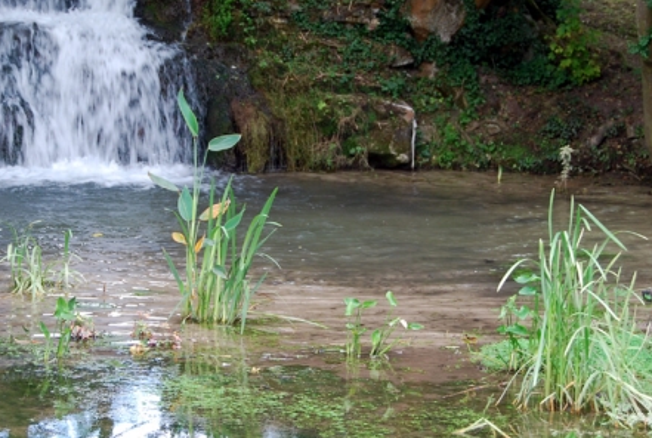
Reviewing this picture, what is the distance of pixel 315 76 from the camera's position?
16.5 metres

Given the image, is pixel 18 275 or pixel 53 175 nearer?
pixel 18 275

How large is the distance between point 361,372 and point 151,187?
8.49 m

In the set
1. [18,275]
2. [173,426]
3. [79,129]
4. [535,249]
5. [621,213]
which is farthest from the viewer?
[79,129]

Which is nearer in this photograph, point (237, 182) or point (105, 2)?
point (237, 182)

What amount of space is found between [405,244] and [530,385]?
211 inches

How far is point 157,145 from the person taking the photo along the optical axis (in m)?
15.7

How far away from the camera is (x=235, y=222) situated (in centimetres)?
612

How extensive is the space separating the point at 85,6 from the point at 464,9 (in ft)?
19.1

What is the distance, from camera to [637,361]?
5691mm

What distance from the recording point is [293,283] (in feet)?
28.2

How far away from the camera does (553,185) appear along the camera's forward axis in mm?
14708

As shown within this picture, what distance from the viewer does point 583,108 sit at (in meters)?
16.6

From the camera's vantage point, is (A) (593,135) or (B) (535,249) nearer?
(B) (535,249)

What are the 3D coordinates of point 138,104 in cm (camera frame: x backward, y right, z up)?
(-1579, -261, 159)

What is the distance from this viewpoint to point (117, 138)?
51.2ft

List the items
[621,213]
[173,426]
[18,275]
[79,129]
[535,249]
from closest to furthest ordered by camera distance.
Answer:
1. [173,426]
2. [18,275]
3. [535,249]
4. [621,213]
5. [79,129]

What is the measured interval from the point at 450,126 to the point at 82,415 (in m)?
12.3

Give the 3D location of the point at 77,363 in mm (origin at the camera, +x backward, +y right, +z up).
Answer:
(-5510, -1204, -700)

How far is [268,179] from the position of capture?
48.1ft

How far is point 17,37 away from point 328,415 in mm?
12139

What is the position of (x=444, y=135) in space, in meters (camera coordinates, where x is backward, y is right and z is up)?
(-16.38, 1.67, 1.19)

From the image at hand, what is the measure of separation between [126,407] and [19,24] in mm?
12198
